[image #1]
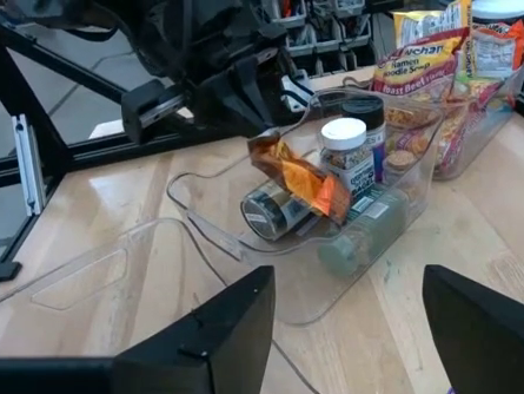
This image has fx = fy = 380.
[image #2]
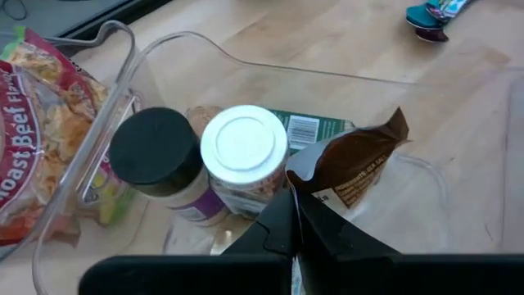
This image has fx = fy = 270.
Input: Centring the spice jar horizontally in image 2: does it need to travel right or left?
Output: right
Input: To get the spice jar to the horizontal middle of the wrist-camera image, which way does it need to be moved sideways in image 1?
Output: left
